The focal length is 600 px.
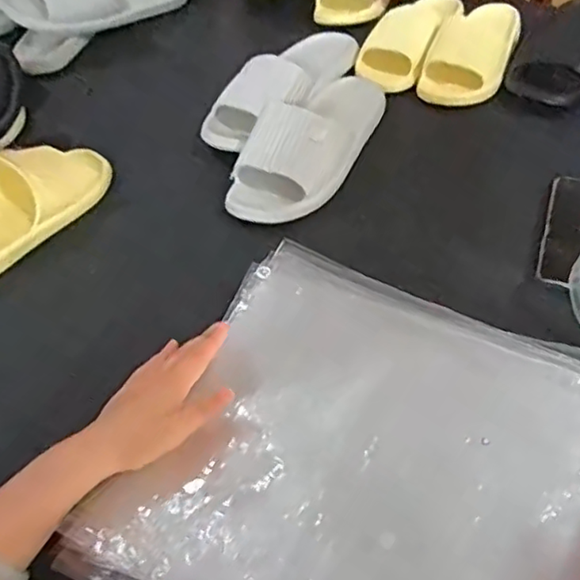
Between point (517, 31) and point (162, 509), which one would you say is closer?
point (162, 509)

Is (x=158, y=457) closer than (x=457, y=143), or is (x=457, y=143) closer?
(x=158, y=457)

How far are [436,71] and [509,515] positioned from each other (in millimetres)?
594

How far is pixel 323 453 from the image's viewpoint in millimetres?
459

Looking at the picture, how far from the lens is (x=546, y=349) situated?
48.0 cm

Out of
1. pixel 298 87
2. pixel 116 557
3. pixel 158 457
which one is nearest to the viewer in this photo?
pixel 116 557

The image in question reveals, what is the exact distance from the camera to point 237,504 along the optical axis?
0.447 metres

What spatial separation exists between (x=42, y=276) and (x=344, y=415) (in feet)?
1.561

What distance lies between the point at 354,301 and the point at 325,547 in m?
0.219

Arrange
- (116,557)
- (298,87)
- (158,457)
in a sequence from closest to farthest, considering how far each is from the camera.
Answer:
(116,557) → (158,457) → (298,87)

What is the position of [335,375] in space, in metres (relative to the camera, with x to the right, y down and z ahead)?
(0.040, 0.074, 0.503)

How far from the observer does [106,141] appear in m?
0.881

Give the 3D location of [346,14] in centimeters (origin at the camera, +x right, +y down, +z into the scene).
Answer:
(9.5, -41.8, 97.3)

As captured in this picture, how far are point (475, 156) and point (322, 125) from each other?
23.0cm

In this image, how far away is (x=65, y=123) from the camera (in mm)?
887

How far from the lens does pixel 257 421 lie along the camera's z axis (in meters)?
0.492

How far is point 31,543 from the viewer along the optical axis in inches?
17.61

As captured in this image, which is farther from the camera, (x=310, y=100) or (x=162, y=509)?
(x=310, y=100)

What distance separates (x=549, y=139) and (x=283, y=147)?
34.1cm

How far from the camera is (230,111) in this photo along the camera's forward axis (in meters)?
0.818

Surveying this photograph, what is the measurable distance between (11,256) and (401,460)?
489 millimetres

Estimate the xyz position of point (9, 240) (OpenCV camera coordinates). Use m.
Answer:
(-0.296, -0.048, 0.707)

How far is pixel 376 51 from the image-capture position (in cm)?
84.8
